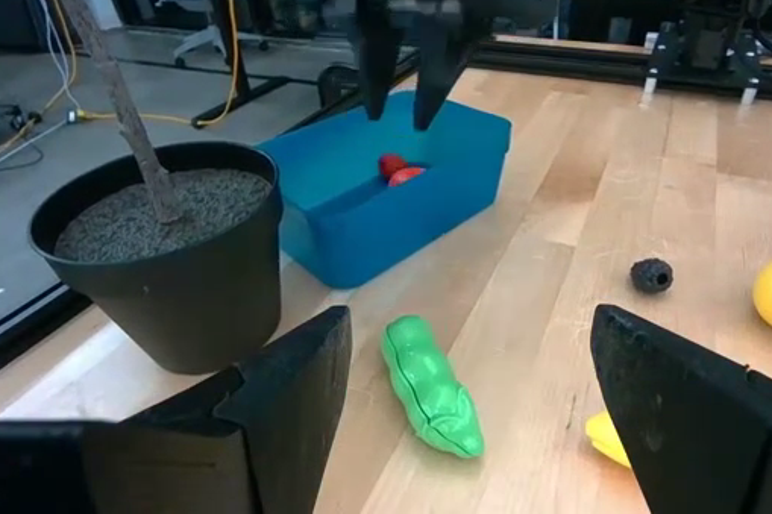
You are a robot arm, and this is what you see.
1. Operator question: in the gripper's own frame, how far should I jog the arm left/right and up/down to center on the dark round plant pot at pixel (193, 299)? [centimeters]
Left 12.3 centimeters / down 5.0 centimeters.
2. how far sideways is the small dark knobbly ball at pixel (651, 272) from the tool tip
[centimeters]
Right 13.3 centimeters.
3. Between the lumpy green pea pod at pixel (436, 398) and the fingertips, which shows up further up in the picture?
The fingertips.
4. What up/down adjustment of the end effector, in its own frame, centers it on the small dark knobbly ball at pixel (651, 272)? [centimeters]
Down 6.6 centimeters.
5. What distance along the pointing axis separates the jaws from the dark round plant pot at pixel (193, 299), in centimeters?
11.7 centimeters.
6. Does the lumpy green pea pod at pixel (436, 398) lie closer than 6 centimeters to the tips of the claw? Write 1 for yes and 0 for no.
0
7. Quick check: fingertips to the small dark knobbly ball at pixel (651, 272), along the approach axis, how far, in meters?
0.190 meters.
